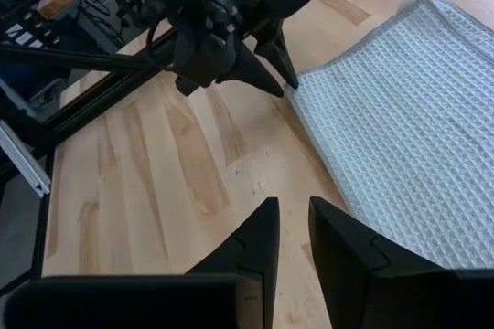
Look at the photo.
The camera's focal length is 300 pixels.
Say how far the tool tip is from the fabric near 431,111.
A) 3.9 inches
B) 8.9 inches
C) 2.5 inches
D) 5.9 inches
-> B
